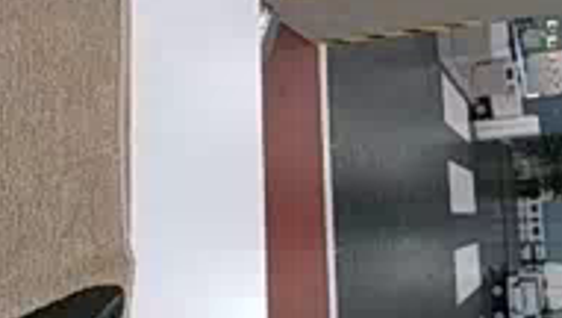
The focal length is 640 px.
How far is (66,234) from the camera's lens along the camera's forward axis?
14.15 inches

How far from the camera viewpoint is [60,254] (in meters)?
0.356

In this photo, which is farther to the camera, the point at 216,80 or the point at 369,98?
the point at 369,98

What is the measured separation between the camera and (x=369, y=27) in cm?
281.5

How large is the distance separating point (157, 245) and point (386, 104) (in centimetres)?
412.9

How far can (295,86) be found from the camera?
9.566 ft

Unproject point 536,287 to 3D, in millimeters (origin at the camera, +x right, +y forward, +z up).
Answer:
(3758, 9029, -1886)

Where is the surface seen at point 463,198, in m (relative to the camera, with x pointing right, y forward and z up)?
(2.171, 7.394, -0.472)

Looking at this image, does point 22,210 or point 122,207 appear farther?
point 122,207

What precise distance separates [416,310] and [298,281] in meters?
2.308

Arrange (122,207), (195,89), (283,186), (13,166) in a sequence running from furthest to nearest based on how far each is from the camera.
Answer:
(283,186) → (195,89) → (122,207) → (13,166)

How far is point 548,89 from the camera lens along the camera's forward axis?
33.445 feet

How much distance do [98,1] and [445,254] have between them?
603.7 centimetres

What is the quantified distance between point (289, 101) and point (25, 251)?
2.546 metres

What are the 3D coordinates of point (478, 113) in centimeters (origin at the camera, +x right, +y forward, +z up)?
(291.0, 910.4, 67.1)

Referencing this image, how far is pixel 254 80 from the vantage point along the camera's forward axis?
0.582 meters

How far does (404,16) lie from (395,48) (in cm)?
224.1

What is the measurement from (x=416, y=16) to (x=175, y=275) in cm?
240.1

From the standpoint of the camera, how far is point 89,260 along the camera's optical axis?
0.374 meters

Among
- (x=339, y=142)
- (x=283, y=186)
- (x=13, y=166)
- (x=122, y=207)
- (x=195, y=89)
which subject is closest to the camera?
(x=13, y=166)

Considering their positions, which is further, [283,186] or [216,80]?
[283,186]

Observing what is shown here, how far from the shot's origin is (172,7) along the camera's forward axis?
0.480m

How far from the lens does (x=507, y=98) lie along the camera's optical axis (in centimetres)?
889.2
